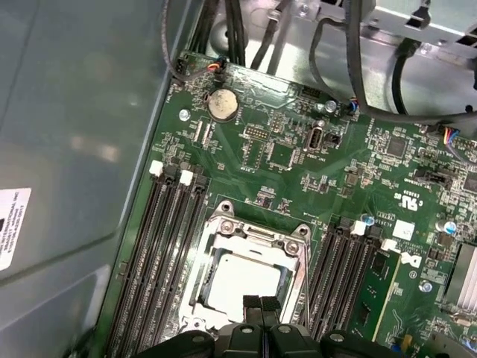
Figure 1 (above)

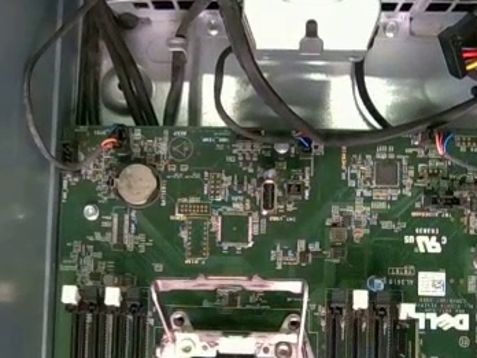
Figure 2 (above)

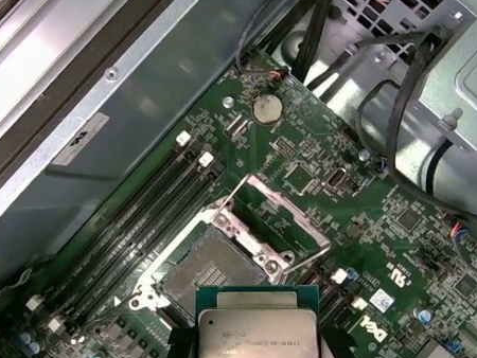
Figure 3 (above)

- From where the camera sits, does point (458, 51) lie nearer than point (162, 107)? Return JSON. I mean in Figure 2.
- {"result": true}
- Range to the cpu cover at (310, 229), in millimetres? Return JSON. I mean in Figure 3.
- {"result_mm": 288}
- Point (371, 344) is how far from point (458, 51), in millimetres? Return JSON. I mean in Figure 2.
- {"result_mm": 138}
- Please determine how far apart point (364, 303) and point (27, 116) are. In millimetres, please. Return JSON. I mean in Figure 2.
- {"result_mm": 171}
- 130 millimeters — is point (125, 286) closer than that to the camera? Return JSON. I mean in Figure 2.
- {"result": false}
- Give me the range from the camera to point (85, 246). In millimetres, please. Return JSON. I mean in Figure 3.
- {"result_mm": 287}
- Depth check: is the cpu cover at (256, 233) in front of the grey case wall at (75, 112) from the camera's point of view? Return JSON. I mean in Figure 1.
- {"result": false}
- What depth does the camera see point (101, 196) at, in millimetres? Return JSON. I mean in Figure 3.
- {"result_mm": 283}
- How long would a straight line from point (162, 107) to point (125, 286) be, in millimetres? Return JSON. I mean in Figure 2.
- {"result_mm": 96}
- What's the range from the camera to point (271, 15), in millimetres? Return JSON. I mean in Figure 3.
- {"result_mm": 279}
